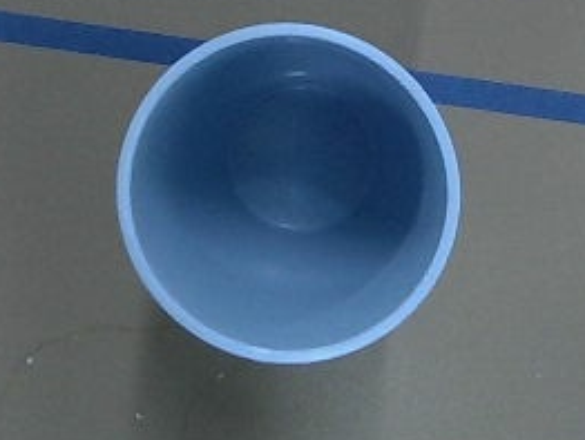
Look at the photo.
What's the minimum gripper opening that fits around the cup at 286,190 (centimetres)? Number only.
8.0
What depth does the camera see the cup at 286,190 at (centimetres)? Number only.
34.3
